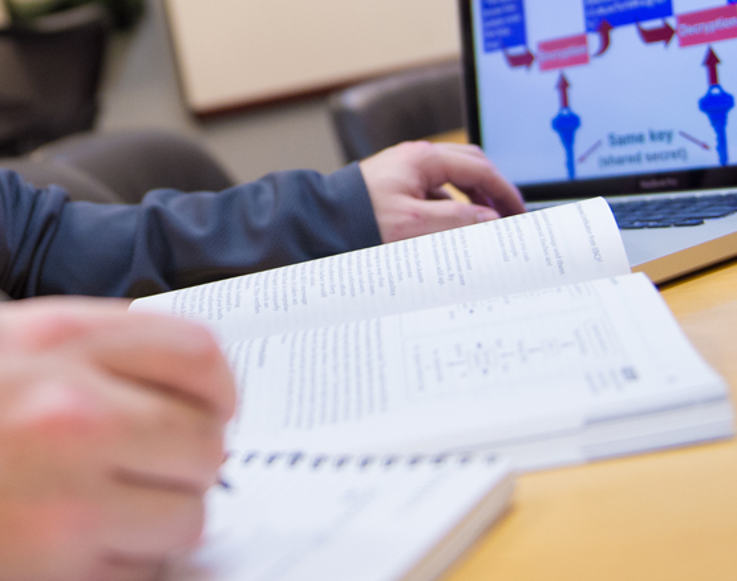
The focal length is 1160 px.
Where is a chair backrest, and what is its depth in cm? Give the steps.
Position in the image: (399, 109)
Edge pixels: (335, 129), (462, 86)
Apparent size = √((462 - 335)² + (129 - 86)²) = 134 px
True size ≈ 19.6 cm
Distance from the camera = focal length × true size / apparent size = 1160 × 19.6 / 134 = 169.7 cm
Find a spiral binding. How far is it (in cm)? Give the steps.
Position in the image: (357, 460)
Edge pixels: (235, 458), (495, 458)
Apparent size = 495 - 235 = 260 px
True size ≈ 11.6 cm
Distance from the camera = focal length × true size / apparent size = 1160 × 11.6 / 260 = 51.8 cm
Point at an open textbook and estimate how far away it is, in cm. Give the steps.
Position in the image: (461, 348)
Edge pixels: (137, 305), (721, 380)
Apparent size = √((721 - 137)² + (380 - 305)²) = 589 px
True size ≈ 30.0 cm
Distance from the camera = focal length × true size / apparent size = 1160 × 30.0 / 589 = 59.1 cm
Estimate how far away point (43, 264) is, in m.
0.866
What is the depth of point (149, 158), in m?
1.368
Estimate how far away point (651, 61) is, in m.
0.912
